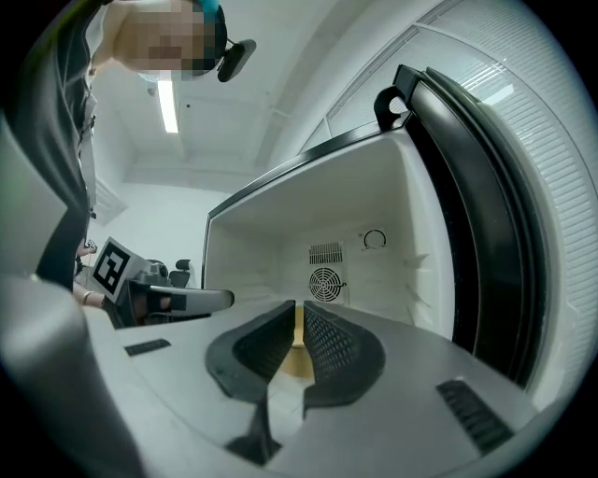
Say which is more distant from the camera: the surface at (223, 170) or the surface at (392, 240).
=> The surface at (223, 170).
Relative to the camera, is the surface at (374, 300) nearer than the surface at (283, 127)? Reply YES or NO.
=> YES.
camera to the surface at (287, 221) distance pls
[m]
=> ~0.290 metres.
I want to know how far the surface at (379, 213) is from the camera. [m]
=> ~0.241 metres.
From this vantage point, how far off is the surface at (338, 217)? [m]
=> ~0.275 metres.
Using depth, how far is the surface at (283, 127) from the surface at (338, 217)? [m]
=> ~2.625 metres.
